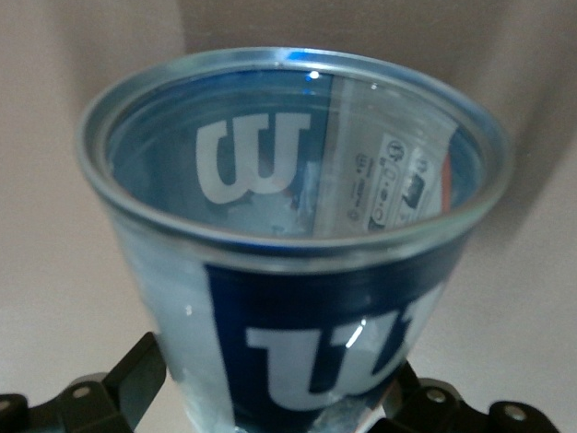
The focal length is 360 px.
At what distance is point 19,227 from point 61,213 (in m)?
0.026

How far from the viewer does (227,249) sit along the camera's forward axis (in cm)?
7.6

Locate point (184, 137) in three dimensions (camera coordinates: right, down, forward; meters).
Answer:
(-0.032, -0.025, 0.112)

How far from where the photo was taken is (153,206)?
11.5 cm

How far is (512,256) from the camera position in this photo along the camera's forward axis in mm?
133

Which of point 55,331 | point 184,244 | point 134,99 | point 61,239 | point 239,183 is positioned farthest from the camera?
point 55,331

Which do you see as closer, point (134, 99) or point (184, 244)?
point (184, 244)

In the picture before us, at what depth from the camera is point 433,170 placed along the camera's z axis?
0.359 ft

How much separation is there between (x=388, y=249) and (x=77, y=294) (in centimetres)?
17.1

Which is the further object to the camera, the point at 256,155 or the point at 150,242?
the point at 256,155

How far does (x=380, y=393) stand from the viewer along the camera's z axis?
11.9cm

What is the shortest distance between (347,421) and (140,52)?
13.0 centimetres

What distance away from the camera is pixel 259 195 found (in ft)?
0.417

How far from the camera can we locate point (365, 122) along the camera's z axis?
108 millimetres

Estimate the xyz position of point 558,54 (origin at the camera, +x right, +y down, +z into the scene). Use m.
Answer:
(0.068, -0.041, 0.089)

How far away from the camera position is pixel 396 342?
4.55 inches

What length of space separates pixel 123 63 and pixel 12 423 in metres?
0.103
